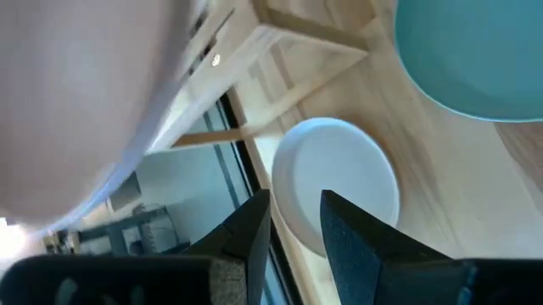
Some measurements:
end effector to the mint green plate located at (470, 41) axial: 158mm
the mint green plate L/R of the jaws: Right
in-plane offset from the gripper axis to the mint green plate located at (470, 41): Right by 159mm, up by 67mm
